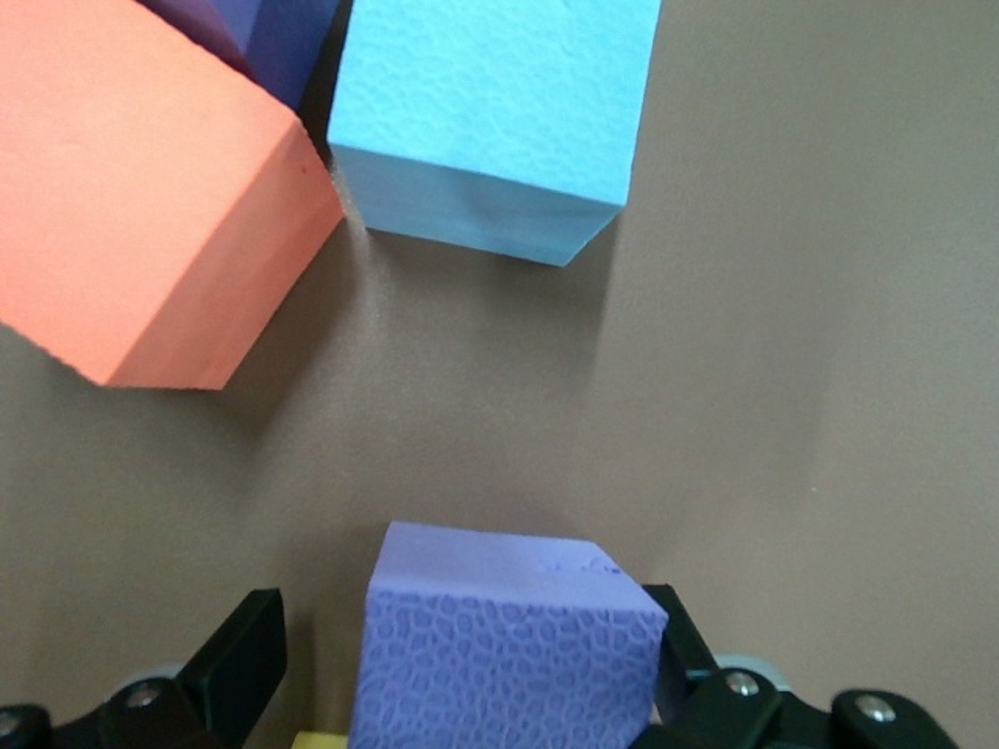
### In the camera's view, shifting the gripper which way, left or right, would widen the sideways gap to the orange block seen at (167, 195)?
right

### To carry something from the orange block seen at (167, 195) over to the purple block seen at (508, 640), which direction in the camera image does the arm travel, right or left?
right

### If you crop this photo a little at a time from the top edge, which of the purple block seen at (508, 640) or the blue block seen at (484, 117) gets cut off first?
the blue block

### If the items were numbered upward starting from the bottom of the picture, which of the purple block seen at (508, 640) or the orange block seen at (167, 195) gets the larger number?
the orange block

